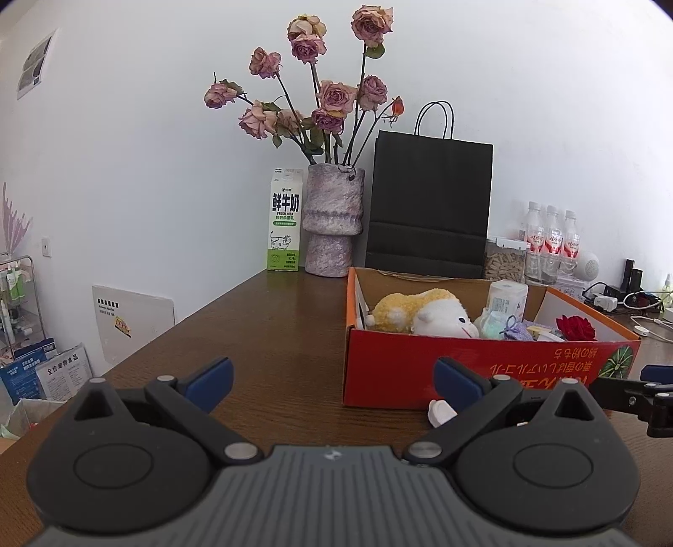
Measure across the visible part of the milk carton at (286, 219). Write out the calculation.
Actual size: about 6.9 cm
Opposite edges: (269, 218), (300, 220)
Size in the image = sqrt((300 - 269)^2 + (220 - 218)^2) = 31 px
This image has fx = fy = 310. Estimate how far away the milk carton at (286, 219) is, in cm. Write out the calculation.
Depth = focal length * actual size / size in the image = 310 * 6.9 / 31 = 69.0 cm
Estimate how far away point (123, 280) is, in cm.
90.0
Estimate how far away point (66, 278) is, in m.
0.958
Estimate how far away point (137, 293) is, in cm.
89.9
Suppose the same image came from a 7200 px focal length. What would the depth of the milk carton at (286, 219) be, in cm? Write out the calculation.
Depth = focal length * actual size / size in the image = 7200 * 6.9 / 31 = 1602.6 cm
